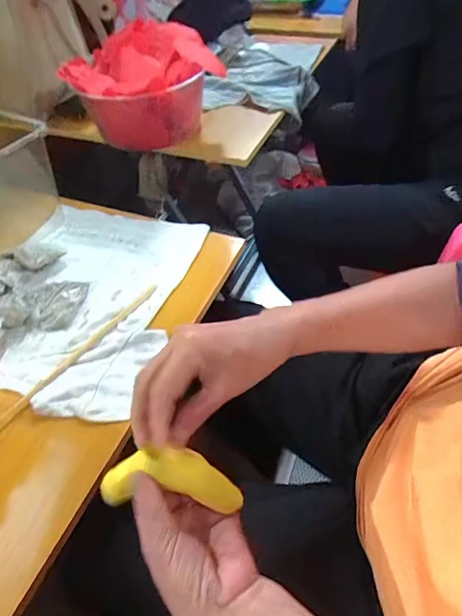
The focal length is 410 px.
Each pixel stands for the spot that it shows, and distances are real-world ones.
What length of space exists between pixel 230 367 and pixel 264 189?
45.30 inches

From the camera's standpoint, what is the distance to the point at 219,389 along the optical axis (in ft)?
1.01

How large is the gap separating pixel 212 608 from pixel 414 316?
0.28 meters

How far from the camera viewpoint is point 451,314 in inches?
14.74

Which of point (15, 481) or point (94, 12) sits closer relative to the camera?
point (15, 481)

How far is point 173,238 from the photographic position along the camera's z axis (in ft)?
1.95

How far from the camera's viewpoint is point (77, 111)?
0.79 m

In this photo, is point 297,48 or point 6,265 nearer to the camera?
point 6,265

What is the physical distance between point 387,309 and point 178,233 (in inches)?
13.26

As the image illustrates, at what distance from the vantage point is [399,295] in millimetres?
369

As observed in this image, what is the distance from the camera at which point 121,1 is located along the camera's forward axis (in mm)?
1164

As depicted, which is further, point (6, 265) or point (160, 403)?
point (6, 265)

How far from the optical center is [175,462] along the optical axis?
0.31 meters

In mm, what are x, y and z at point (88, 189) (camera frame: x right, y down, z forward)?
(-319, -267, 916)

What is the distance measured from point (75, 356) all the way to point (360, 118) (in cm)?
76.8

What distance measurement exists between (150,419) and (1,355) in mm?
274

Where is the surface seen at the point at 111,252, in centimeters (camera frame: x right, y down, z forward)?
(-17.1, -7.9, 58.3)

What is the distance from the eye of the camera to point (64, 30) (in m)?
0.71

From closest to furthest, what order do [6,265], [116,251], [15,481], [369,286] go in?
[369,286] < [15,481] < [6,265] < [116,251]

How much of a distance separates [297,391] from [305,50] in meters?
0.83

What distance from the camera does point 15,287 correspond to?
0.50 m

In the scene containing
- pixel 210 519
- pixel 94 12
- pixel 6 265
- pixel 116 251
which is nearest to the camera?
pixel 210 519

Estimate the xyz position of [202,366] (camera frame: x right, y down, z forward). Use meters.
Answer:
(-0.021, 0.042, 0.297)
